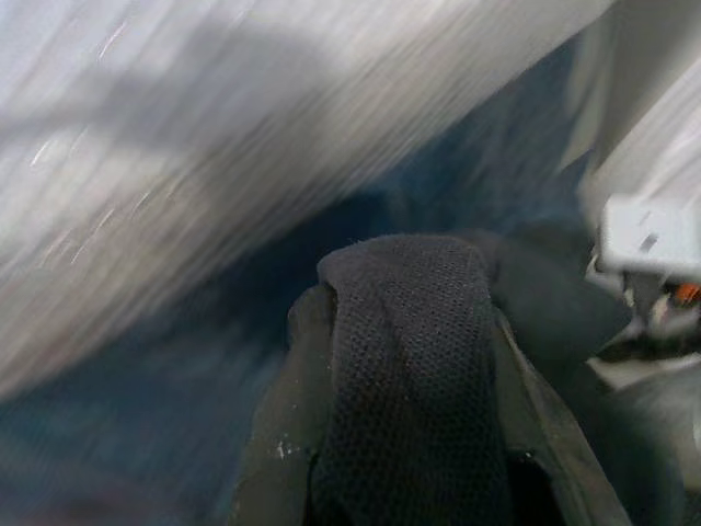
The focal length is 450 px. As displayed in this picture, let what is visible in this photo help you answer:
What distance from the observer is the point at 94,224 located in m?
0.138

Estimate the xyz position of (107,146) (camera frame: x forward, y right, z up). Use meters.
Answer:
(0.125, -0.070, 0.032)

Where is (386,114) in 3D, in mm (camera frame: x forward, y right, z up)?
(196, 14, 64)

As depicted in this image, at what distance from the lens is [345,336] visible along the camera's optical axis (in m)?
0.066

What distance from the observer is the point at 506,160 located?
0.327 meters

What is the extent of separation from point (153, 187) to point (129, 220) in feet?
0.046

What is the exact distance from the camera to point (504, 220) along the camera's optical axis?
1.210 feet

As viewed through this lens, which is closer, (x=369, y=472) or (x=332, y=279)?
(x=369, y=472)

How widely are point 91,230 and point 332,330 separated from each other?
106 mm

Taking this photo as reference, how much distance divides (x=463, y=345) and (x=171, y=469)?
0.945ft

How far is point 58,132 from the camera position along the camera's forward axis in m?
0.115

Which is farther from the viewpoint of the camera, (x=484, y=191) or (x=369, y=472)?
(x=484, y=191)

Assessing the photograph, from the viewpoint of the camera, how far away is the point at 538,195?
38.0 centimetres

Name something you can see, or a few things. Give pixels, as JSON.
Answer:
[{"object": "black mesh-knit garment", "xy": [411, 363]}]

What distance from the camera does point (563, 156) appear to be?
37.1cm

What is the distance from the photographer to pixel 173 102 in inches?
5.03

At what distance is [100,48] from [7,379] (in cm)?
12.7

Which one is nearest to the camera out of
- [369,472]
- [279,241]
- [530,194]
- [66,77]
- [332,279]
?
[369,472]
